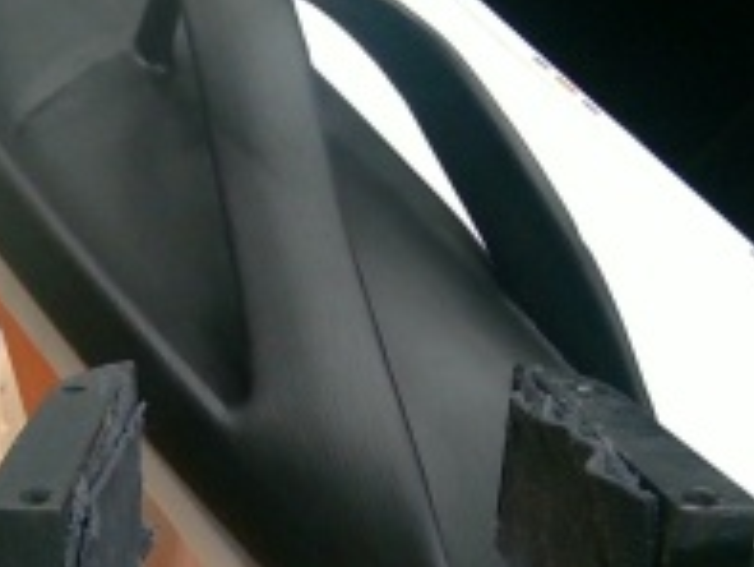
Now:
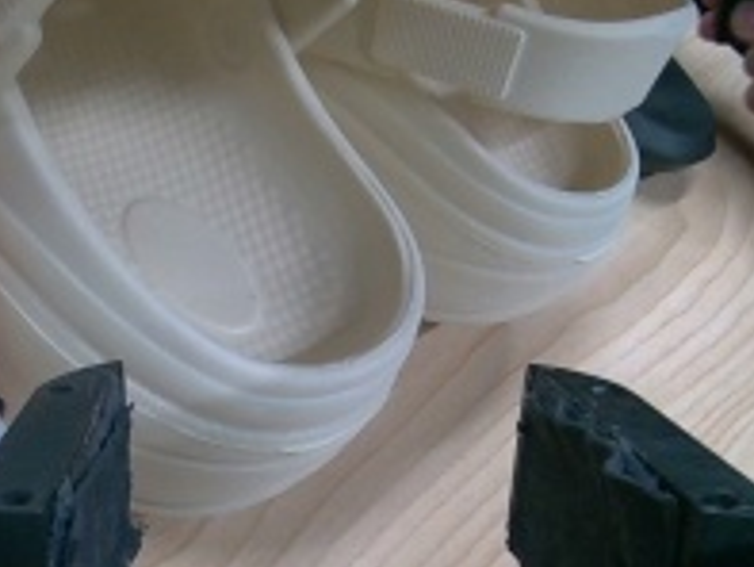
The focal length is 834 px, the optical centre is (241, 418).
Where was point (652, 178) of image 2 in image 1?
hidden
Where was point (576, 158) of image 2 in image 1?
out of view
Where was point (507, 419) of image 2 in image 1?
out of view
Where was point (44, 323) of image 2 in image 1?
out of view
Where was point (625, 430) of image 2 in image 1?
on the gripper
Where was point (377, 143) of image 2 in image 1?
out of view
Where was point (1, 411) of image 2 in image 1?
out of view
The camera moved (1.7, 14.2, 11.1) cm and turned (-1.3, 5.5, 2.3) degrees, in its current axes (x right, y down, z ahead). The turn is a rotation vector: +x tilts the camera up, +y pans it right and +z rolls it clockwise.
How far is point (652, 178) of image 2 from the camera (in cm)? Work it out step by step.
In image 1: hidden, so can't triangulate
Estimated depth ≈ 37.6 cm
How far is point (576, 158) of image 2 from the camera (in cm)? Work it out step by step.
In image 1: out of view, so can't triangulate
Estimated depth ≈ 24.3 cm
